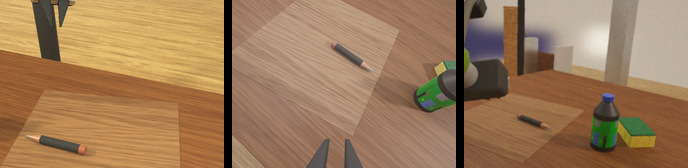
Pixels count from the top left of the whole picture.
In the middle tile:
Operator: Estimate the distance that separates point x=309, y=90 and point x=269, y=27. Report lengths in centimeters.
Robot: 22.2 cm
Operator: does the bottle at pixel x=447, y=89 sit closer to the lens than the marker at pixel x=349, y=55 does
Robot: yes
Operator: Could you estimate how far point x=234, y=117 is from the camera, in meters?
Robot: 0.288 m
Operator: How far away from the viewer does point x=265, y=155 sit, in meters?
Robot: 0.271 m
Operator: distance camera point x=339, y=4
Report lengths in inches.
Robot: 19.2 in
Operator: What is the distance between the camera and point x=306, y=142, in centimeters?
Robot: 29.0 cm
